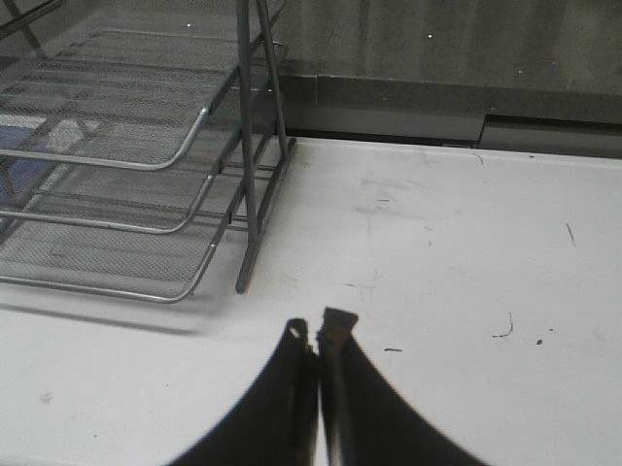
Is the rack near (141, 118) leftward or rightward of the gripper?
left
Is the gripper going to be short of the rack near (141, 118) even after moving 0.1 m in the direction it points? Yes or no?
Yes
